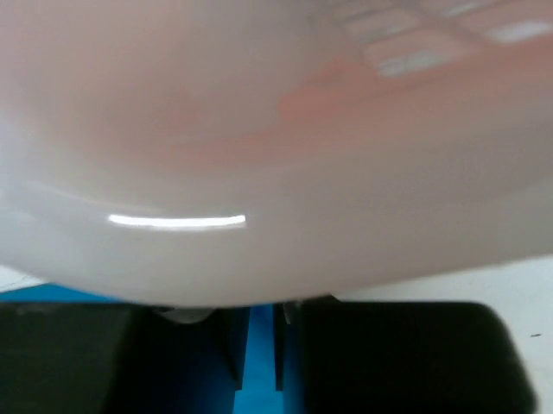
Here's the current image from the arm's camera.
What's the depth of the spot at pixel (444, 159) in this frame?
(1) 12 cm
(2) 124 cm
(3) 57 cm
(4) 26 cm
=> (1)
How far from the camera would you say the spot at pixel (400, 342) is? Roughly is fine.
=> 3 cm.
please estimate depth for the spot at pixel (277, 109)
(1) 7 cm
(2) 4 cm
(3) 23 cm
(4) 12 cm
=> (4)
